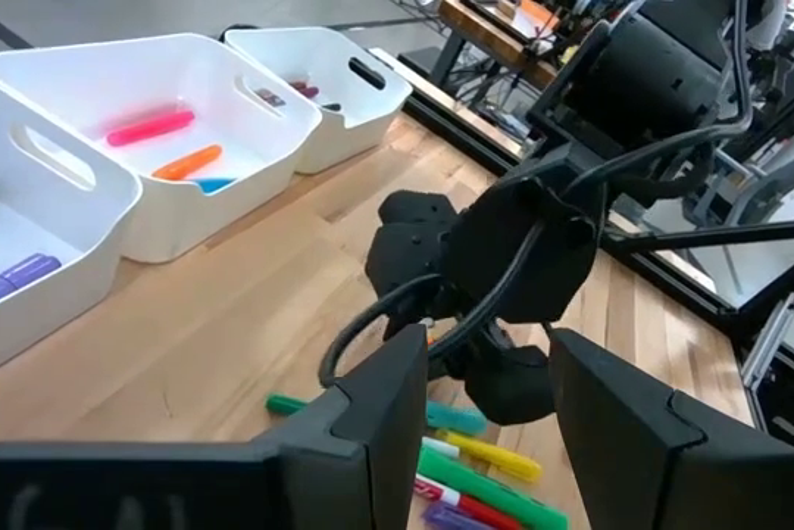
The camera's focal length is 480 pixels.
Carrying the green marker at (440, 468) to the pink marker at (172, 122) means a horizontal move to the left in the frame.
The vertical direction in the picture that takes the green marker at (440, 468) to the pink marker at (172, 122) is up.
